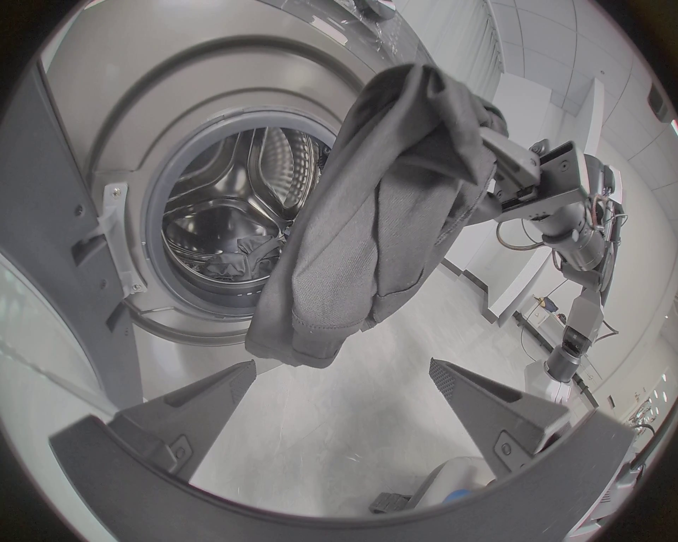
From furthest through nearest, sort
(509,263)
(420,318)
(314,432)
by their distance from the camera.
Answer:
1. (509,263)
2. (420,318)
3. (314,432)

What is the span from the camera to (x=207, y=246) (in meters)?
0.48

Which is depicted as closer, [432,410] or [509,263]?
[432,410]

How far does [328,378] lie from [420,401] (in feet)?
1.27

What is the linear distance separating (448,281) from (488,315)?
1.875ft

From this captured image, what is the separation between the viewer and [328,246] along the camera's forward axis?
11.6 cm

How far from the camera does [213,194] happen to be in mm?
376

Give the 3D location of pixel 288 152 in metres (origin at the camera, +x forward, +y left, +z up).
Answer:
(0.453, 0.144, 0.332)

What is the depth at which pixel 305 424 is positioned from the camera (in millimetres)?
420

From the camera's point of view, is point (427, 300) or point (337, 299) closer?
point (337, 299)

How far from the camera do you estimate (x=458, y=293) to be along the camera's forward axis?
170.6cm

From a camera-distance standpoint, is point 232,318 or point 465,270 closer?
point 232,318

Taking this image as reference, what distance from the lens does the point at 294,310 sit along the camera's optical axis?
0.13m

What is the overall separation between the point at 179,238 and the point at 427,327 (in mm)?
1226

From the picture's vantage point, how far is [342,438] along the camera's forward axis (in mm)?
417

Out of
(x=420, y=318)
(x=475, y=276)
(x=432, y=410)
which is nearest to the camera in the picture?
(x=432, y=410)

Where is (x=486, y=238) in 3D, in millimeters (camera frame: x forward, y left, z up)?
(1937, -1869, 416)

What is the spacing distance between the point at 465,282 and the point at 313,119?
2595 millimetres

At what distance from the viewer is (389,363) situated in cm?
71.1

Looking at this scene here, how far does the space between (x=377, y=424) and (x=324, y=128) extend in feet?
2.45

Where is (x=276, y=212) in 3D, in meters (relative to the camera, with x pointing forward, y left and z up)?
(0.547, 0.200, 0.182)

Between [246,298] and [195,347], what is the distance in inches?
5.24

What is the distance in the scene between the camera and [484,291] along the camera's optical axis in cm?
216.7
